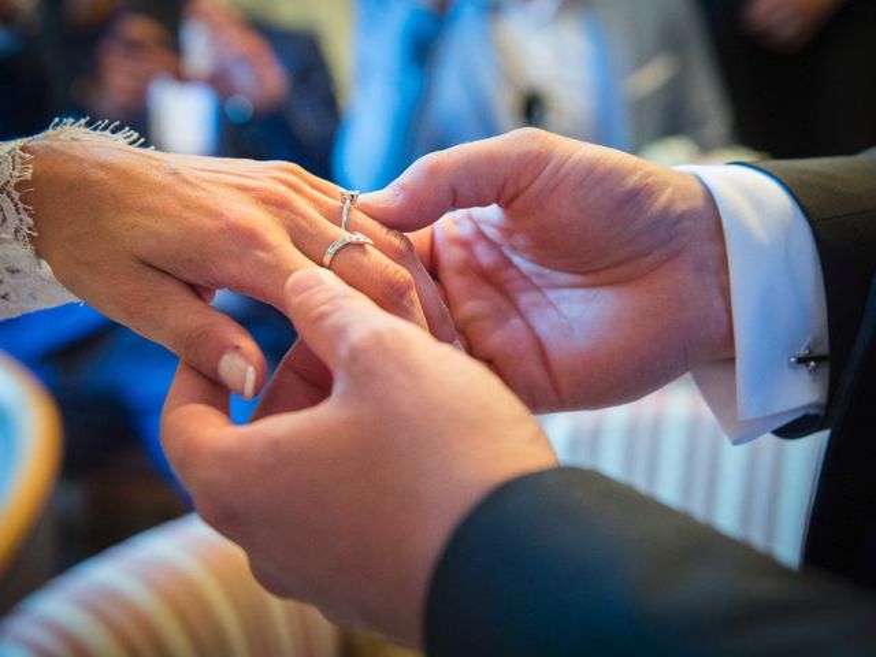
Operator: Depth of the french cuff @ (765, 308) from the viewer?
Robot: 43.6 cm.
